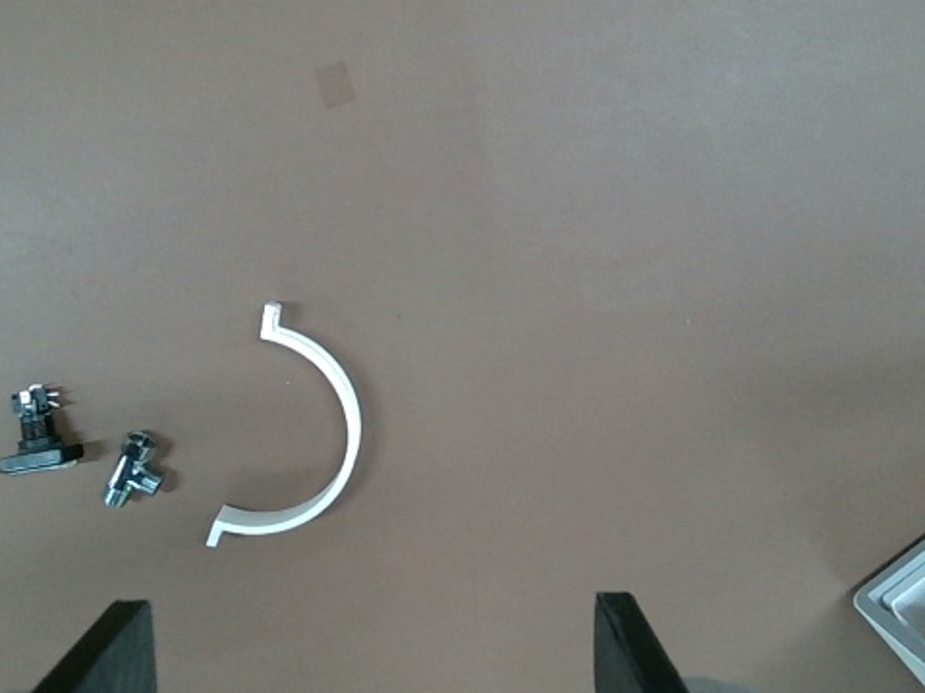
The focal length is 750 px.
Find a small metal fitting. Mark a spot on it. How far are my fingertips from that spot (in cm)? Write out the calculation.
Where the fingertips would meet: pixel (378, 613), depth ≈ 16.4 cm
Small metal fitting: pixel (134, 477), depth ≈ 56.8 cm
Forward = object depth − fingertip depth = 56.8 − 16.4 = 40.4 cm
Right of the fingertips ≈ -21.1 cm
Down from the fingertips ≈ 5.0 cm
Total distance = √(forward² + right² + down²) = √(40.4² + (-21.1)² + 5.0²) = 45.9 cm
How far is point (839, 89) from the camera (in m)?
0.535
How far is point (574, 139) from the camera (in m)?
0.542
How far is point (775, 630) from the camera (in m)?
0.595
